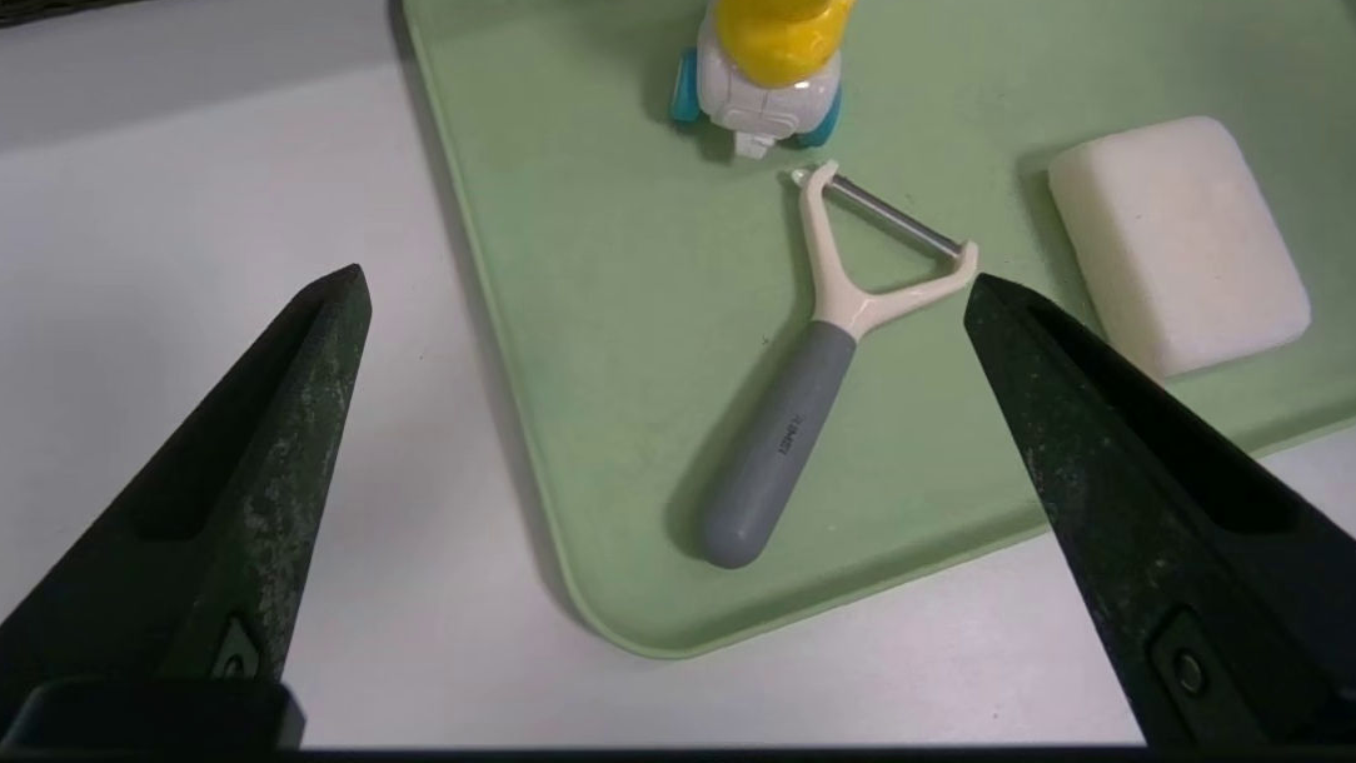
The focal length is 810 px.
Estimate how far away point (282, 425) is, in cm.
8.9
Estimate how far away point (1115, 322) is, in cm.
28.0
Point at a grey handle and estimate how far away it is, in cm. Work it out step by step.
Position in the image: (762, 470)
Endpoints: (716, 564), (831, 324)
Size in pixels = sqrt((831 - 716)^2 + (564 - 324)^2) = 266 px
True size: about 8.5 cm
Depth = focal length * true size / size in pixels = 810 * 8.5 / 266 = 25.9 cm
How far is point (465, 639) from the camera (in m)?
0.248
